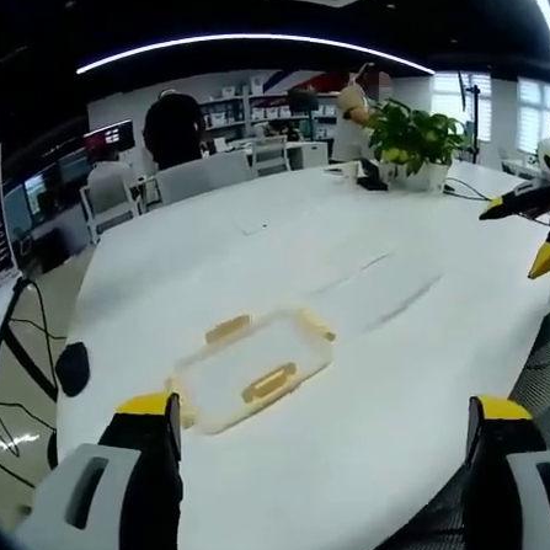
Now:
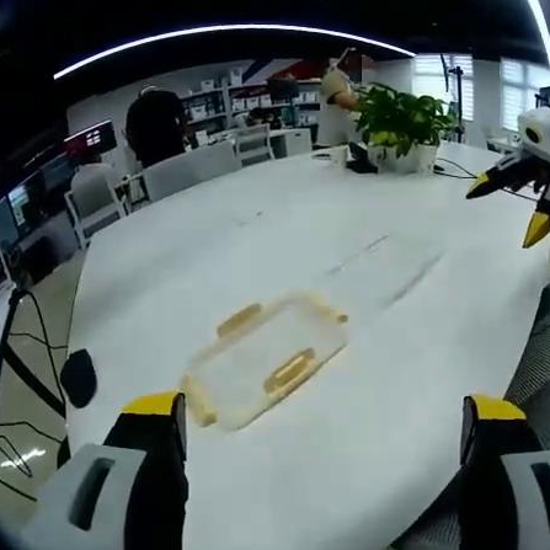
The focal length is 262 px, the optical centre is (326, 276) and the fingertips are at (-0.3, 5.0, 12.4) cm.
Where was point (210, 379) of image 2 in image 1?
[193, 384]
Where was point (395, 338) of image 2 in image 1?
[382, 360]
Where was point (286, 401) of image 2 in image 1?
[264, 412]
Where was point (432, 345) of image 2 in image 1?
[420, 369]
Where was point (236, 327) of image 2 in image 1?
[224, 336]
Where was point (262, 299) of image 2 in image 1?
[253, 311]
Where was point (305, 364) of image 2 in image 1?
[285, 379]
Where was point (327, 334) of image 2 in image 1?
[313, 350]
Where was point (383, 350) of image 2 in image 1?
[368, 370]
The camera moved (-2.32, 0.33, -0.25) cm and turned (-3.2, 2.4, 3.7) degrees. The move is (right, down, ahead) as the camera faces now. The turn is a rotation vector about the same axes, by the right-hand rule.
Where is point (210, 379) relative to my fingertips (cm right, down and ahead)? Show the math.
Same point in image 1: (193, 384)
Lens distortion: too large to triangulate
Depth ≈ 24.9 cm
Right of the camera ≈ -12.6 cm
Down from the camera ≈ 11.2 cm
Offset = (right, down, depth) − fingertips = (-12.6, 11.2, 24.9) − (-0.3, 5.0, 12.4) = (-12.3, 6.2, 12.5) cm
Between the fingers? no
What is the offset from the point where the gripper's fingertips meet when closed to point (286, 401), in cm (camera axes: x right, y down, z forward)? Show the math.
Same point in image 1: (264, 412)
Lens distortion: too large to triangulate
Depth ≈ 22.9 cm
Right of the camera ≈ -3.8 cm
Down from the camera ≈ 12.0 cm
Offset = (right, down, depth) − fingertips = (-3.8, 12.0, 22.9) − (-0.3, 5.0, 12.4) = (-3.5, 7.0, 10.5) cm
Between the fingers? no
